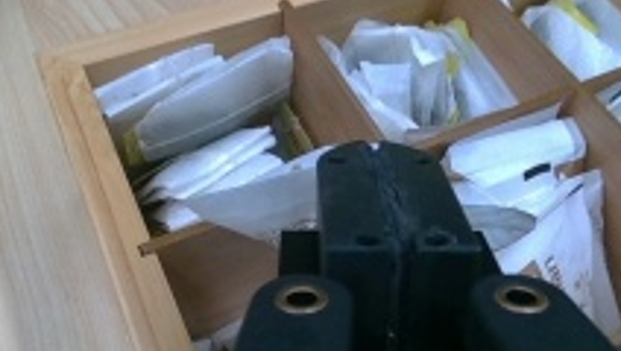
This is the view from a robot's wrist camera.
Query: From the camera's point of view, is the surface at [440, 24] or the surface at [186, 288] farther away?
Result: The surface at [440, 24].
Query: camera to the surface at [177, 127] distance pls
Result: 20.4 cm.
Query: what depth is the surface at [95, 194] at
Result: 16.7 cm.
Query: What's the camera's distance to the surface at [197, 299]?
Result: 18.7 cm.
Query: For this image, is the surface at [291, 106] less than 40 cm away from the camera? (Y/N)
Result: Y.
Query: How much distance separates the camera from the surface at [361, 270]?
Result: 7.7 cm.
Query: Give an estimate of the distance between the surface at [361, 270] and the surface at [197, 299].
Result: 12.0 cm.
